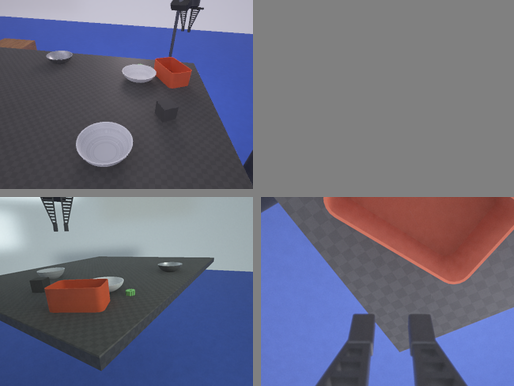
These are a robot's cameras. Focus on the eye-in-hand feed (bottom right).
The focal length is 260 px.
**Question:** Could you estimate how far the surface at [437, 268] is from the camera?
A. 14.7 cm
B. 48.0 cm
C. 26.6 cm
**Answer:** C

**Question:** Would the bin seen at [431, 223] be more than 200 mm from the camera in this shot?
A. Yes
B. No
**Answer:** A

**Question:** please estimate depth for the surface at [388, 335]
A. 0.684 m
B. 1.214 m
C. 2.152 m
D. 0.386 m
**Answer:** D

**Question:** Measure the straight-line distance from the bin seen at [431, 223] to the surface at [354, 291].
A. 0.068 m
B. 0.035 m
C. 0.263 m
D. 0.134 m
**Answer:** D

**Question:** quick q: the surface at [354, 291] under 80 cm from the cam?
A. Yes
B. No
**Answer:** A

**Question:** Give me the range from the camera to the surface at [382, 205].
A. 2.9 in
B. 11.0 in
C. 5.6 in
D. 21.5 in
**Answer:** B

